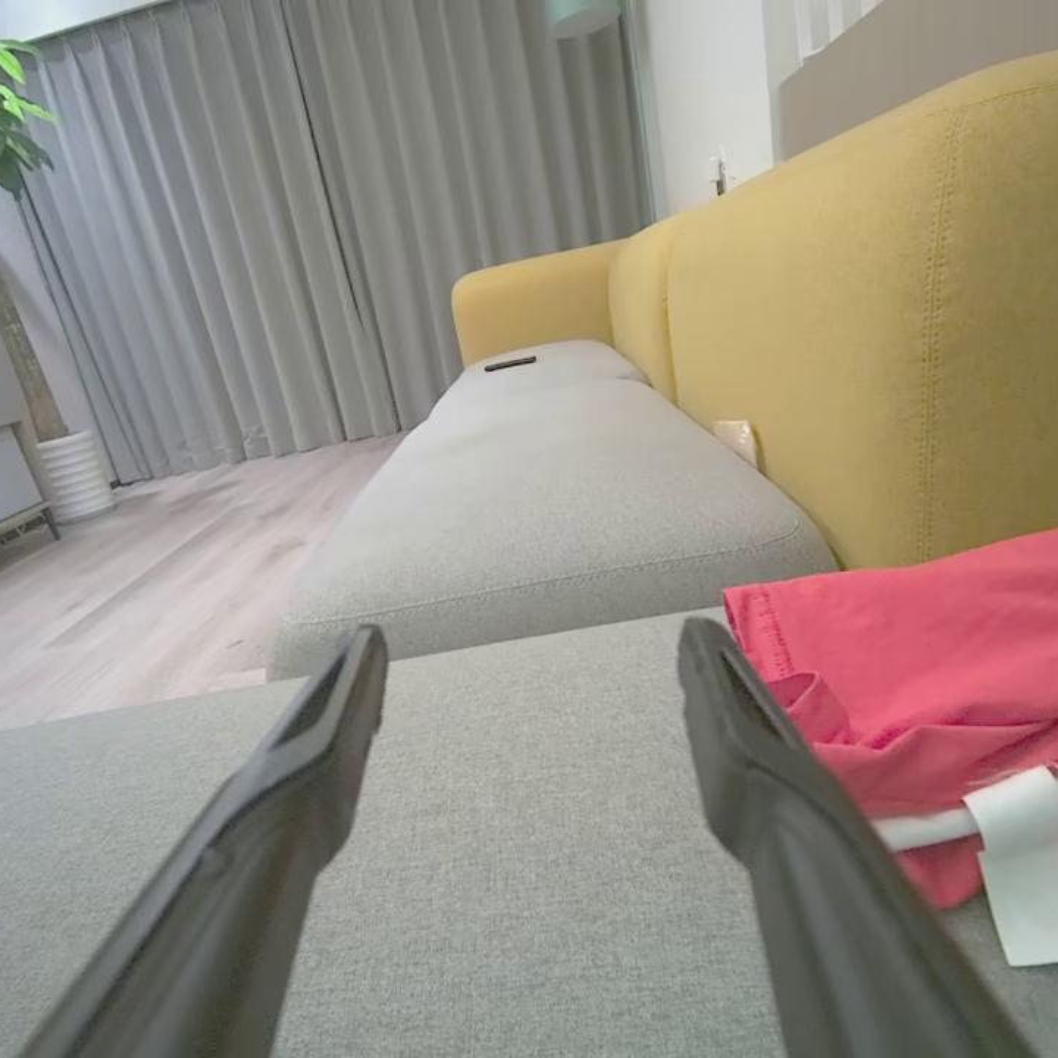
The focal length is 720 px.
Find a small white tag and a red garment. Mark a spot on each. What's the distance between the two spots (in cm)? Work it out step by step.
Small white tag: at (1021, 813), depth ~ 20.8 cm
Red garment: at (1033, 651), depth ~ 24.3 cm
Offset across the image ~ 5.2 cm
Depth offset = 24.3 - 20.8 = 3.5 cm
Straight-line distance = sqrt(offset across the image**2 + depth offset**2) = sqrt(5.2**2 + 3.5**2) = 6.3 cm
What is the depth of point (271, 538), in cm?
231.6
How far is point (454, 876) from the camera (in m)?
0.270
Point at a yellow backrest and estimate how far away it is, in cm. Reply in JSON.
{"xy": [982, 303], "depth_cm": 50.9}
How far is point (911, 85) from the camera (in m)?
1.037
